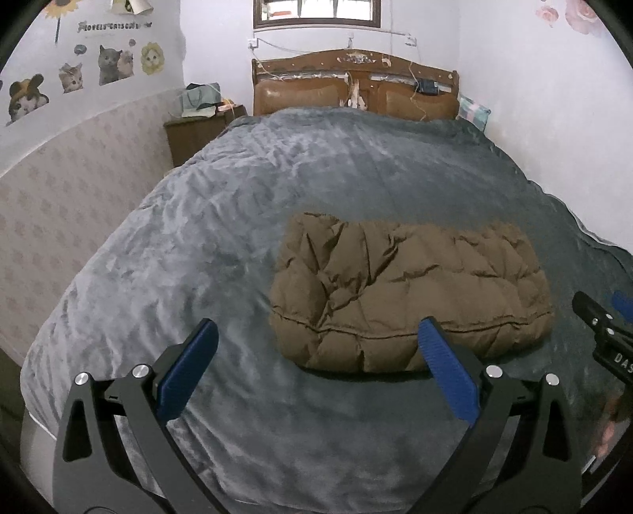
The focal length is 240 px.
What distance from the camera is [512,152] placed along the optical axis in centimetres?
102.8

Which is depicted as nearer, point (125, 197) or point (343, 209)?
point (343, 209)

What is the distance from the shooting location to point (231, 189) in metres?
0.724

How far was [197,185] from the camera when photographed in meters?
0.744

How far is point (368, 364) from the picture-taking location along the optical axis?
28.2 cm

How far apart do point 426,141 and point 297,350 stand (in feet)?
4.534

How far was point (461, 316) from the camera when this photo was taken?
27.5 cm

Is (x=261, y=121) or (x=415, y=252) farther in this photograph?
(x=261, y=121)

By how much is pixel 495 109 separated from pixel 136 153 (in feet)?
8.834

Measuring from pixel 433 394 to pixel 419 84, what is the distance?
6.904 feet

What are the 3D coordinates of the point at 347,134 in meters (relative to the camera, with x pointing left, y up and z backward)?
(-0.157, 0.676, -1.238)

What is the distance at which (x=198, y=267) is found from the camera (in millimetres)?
463

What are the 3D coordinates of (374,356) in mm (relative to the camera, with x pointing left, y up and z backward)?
(-69, -126, -277)

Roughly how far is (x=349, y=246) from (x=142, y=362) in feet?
1.306

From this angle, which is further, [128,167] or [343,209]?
[128,167]

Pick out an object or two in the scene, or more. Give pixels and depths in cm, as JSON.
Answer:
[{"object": "brown puffer jacket", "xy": [408, 293], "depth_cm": 32.1}, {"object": "brown nightstand", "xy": [198, 135], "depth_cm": 169.2}, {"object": "wooden headboard", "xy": [356, 87], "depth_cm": 161.2}, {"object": "bed", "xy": [237, 222], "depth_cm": 60.2}]

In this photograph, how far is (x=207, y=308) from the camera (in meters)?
0.392

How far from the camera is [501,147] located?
3.694ft
